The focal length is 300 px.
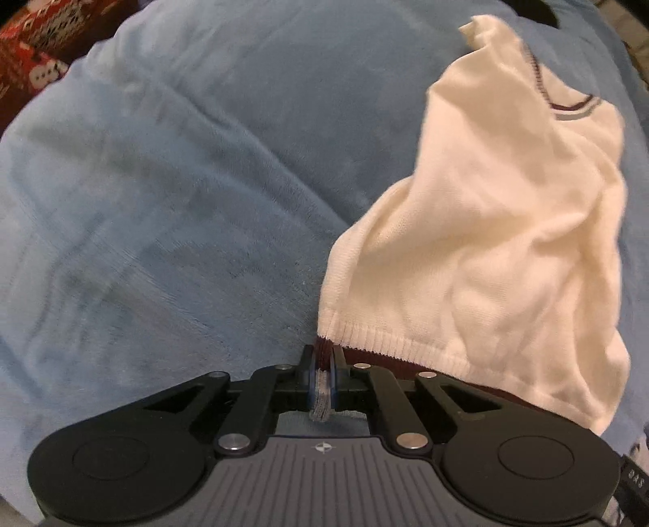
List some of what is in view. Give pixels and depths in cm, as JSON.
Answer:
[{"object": "soft blue fleece blanket", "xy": [170, 194], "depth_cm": 15.5}]

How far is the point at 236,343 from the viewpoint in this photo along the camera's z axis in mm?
163

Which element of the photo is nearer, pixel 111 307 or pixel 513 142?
pixel 111 307

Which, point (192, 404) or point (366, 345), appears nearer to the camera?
point (192, 404)

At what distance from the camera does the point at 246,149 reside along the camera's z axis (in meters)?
0.18

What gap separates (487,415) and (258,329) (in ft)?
0.45

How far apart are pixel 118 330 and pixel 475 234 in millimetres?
202

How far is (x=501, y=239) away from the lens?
0.513 feet

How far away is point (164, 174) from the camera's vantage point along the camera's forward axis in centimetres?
15.5

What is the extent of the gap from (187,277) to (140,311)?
0.03 meters

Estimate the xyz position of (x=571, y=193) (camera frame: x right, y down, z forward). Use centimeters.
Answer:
(17.3, -6.5, 15.8)

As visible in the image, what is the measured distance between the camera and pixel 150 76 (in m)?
0.16

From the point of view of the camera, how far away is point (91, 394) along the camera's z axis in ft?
0.36

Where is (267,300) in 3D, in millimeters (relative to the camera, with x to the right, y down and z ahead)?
(-38, 10, 175)

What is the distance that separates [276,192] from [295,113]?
0.07 m

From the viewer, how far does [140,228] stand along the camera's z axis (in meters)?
0.14

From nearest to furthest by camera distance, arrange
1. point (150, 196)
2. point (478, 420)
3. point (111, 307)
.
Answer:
point (478, 420) → point (111, 307) → point (150, 196)

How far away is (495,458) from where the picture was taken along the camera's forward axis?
0.05 metres
